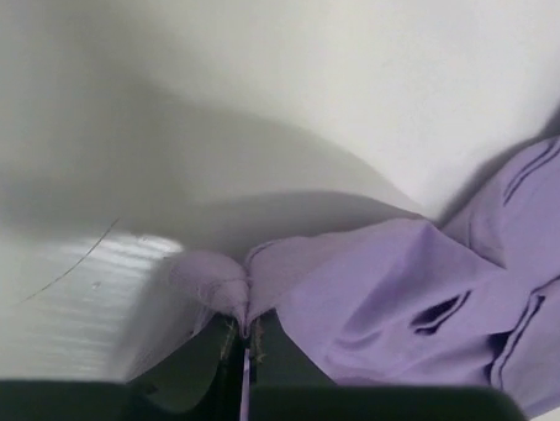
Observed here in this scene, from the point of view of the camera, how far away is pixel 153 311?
16.0cm

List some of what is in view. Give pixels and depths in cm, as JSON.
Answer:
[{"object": "purple cloth", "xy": [226, 280], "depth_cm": 14.4}]

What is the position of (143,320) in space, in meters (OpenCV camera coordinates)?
(-0.046, 0.037, 0.160)

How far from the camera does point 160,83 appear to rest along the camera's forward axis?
0.405ft

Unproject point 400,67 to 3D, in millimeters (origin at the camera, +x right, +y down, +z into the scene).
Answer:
(39, -46, 160)

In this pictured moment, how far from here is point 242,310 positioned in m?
0.120

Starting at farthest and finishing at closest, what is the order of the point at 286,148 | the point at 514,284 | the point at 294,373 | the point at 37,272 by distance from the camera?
the point at 514,284
the point at 286,148
the point at 37,272
the point at 294,373

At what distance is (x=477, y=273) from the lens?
21.4 centimetres

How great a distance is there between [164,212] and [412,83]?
93mm

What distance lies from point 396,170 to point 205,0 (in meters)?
0.097

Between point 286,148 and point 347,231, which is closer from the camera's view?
point 286,148

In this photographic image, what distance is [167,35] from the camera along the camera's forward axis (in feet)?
0.389

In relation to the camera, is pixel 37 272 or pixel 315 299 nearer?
pixel 37 272

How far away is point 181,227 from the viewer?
0.149 m

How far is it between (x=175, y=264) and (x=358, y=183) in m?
0.072

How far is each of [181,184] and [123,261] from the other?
0.029 metres

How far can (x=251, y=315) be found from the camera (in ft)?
0.384

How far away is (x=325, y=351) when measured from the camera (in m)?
0.192
